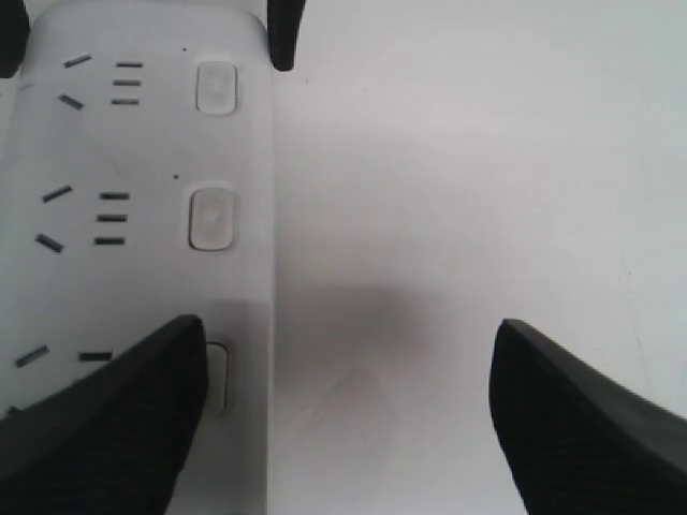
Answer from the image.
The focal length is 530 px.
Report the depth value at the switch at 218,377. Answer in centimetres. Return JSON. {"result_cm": 12.3}
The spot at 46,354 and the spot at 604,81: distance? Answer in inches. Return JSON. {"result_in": 7.8}
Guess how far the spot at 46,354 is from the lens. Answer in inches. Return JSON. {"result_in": 4.7}
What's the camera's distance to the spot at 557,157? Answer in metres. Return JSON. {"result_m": 0.183}
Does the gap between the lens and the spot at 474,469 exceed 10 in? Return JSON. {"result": false}
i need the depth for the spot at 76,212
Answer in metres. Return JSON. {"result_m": 0.132}
